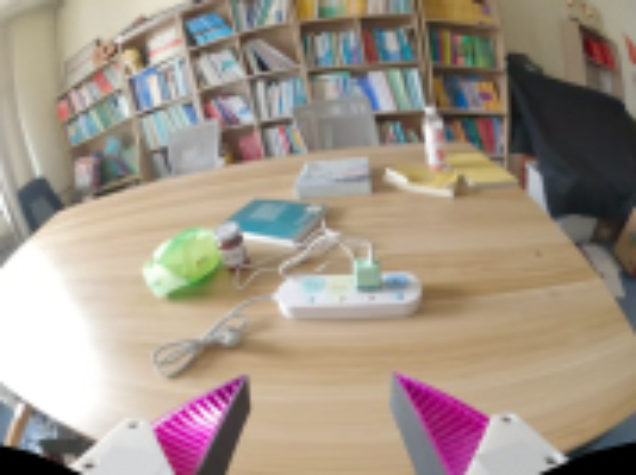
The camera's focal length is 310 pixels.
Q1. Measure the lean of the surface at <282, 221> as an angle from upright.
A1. about 89 degrees

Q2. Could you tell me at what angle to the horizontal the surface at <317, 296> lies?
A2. about 4 degrees

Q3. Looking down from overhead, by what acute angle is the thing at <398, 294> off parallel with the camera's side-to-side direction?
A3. about 4 degrees

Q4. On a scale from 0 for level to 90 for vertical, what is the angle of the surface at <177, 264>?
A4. about 45 degrees

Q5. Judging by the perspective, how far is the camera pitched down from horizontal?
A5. about 31 degrees

